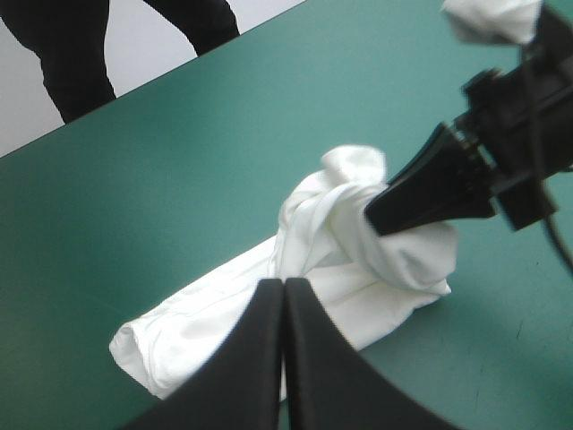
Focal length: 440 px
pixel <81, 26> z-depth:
0.803 m
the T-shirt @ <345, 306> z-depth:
0.451 m
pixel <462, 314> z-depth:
0.448 m
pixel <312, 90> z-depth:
0.588 m
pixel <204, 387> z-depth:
0.069 m
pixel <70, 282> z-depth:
0.489 m
